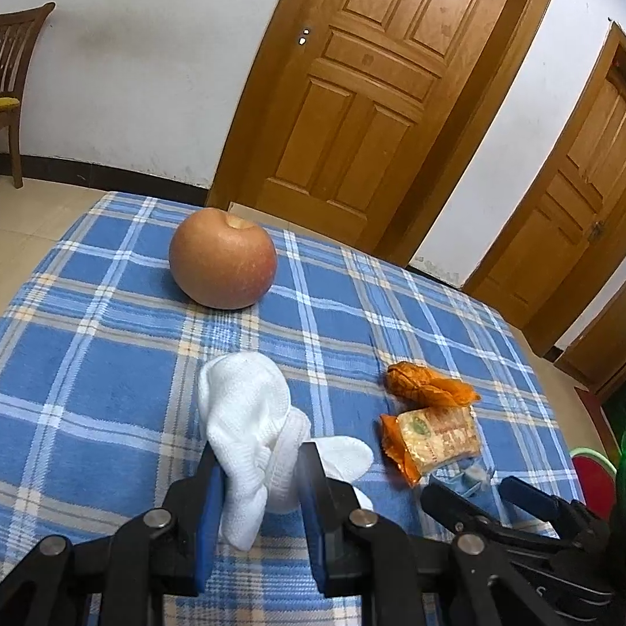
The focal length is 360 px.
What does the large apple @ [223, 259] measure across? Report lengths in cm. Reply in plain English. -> The large apple @ [223, 259] is roughly 7.6 centimeters across.
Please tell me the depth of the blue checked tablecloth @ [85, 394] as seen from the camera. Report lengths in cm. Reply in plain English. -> The estimated depth of the blue checked tablecloth @ [85, 394] from the camera is 17.4 centimeters.
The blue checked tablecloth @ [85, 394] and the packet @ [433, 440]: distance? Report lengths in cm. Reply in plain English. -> Between the blue checked tablecloth @ [85, 394] and the packet @ [433, 440], the distance is 21.0 centimeters.
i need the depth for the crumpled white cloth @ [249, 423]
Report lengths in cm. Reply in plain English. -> The scene depth at the crumpled white cloth @ [249, 423] is 11.6 centimeters.
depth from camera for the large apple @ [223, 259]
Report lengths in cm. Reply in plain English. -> The depth of the large apple @ [223, 259] is 21.4 centimeters.
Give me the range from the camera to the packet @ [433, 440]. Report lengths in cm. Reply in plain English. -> From the lens, the packet @ [433, 440] is about 20.4 centimeters away.
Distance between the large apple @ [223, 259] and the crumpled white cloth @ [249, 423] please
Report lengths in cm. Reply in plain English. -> Straight-line distance, the large apple @ [223, 259] to the crumpled white cloth @ [249, 423]: 13.1 centimeters.
